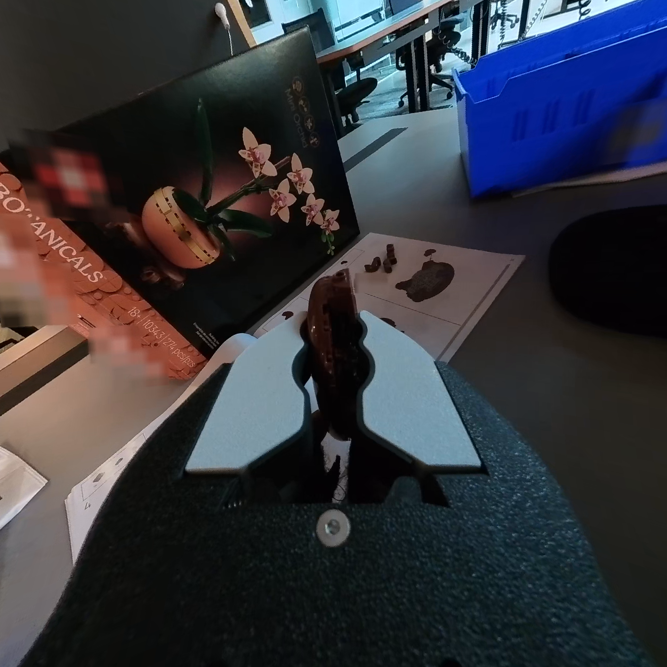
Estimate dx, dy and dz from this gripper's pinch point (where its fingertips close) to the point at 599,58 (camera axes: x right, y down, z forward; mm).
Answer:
(209, -208, 76)

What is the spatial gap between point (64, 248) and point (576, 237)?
37.3 cm

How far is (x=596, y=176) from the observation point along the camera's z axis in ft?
0.93

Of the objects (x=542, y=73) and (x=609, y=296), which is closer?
(x=609, y=296)

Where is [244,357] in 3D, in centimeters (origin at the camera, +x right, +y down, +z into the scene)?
(-3.1, 0.8, 9.7)

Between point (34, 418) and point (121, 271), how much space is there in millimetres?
239

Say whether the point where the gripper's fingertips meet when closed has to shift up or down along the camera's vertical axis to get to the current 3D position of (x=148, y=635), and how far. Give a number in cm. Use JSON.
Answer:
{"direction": "down", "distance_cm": 5.1}

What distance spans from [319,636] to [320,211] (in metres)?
0.32

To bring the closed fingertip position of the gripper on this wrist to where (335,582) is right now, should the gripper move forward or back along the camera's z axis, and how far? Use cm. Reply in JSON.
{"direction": "back", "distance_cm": 10.1}

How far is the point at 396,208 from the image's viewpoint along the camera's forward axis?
0.38 metres

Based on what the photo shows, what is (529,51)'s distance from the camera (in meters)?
0.36

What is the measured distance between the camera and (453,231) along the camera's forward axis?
1.000ft

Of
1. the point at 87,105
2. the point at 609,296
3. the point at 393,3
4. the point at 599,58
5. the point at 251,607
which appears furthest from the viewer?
the point at 393,3

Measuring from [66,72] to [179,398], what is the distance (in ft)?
0.94

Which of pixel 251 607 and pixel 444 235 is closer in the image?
pixel 251 607

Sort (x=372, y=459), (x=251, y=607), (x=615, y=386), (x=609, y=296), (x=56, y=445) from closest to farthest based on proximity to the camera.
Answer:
(x=251, y=607) < (x=372, y=459) < (x=615, y=386) < (x=609, y=296) < (x=56, y=445)

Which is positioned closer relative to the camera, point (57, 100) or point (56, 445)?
point (57, 100)

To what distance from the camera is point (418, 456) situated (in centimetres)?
6.5

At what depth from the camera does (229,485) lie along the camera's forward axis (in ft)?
0.20

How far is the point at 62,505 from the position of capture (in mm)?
218

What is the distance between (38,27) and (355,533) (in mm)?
399

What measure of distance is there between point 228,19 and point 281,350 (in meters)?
0.39

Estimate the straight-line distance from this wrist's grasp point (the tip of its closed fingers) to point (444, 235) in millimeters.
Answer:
225

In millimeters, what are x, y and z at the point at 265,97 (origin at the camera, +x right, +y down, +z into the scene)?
(-55, -189, 224)

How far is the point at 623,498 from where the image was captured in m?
0.13

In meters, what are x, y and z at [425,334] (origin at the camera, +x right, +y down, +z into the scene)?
(0.074, 0.001, 0.224)

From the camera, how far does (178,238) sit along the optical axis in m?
0.22
